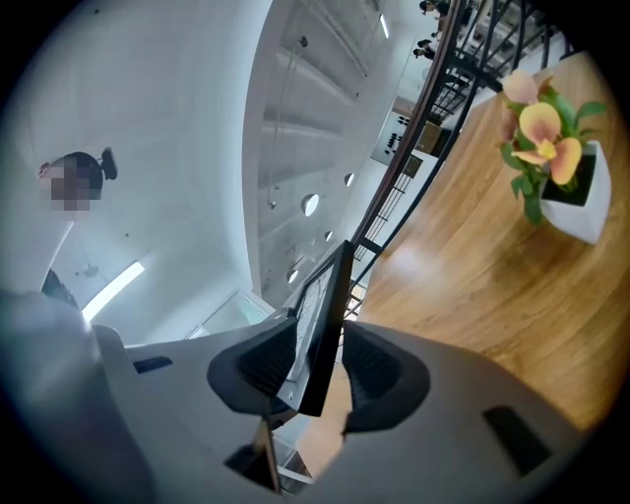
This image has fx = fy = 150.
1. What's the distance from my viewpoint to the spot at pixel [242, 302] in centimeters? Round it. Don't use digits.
two hundred sixty-four centimetres
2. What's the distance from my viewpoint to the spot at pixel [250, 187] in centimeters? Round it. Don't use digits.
one hundred forty-three centimetres
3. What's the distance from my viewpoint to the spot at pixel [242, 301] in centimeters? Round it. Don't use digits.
two hundred sixty-two centimetres
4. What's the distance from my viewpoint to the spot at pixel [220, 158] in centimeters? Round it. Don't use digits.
one hundred thirty-two centimetres
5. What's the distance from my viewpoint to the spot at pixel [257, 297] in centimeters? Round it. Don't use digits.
two hundred fifty-nine centimetres
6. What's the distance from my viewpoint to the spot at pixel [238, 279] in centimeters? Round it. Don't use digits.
two hundred seventy centimetres
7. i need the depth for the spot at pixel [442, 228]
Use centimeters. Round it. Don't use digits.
thirty-four centimetres
